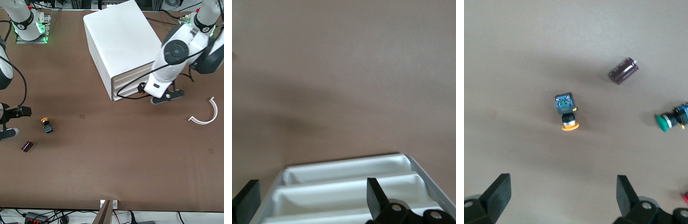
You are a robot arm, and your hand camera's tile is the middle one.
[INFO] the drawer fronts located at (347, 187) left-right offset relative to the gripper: 5 cm right
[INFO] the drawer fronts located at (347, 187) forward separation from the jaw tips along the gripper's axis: 15 cm
